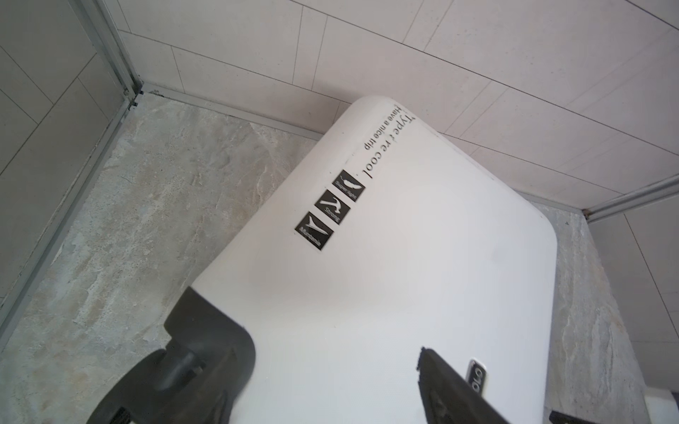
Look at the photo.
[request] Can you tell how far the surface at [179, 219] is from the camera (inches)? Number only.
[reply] 15.0
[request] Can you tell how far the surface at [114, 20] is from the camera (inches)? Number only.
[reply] 15.2
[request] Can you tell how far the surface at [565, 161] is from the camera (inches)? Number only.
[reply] 22.7
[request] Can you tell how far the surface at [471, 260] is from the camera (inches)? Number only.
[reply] 8.8
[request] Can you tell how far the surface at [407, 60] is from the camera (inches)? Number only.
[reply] 16.5
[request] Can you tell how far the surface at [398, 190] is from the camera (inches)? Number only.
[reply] 9.0
